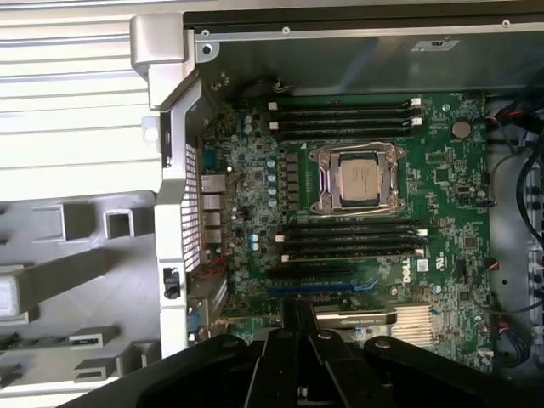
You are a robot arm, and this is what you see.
> Please report the distance between the lens and pixel (67, 258). Roughly is fine. Reply in plain English.
Roughly 310 mm from the viewpoint.
> Straight-line distance, the green strip at (20, 341) to pixel (217, 60)? Roughly is fine. Reply in plain English.
About 375 mm, straight-line.
> closer to camera: pixel (217, 60) or the processor socket at (355, 181)? Reply in plain English.
Pixel (217, 60) is nearer.
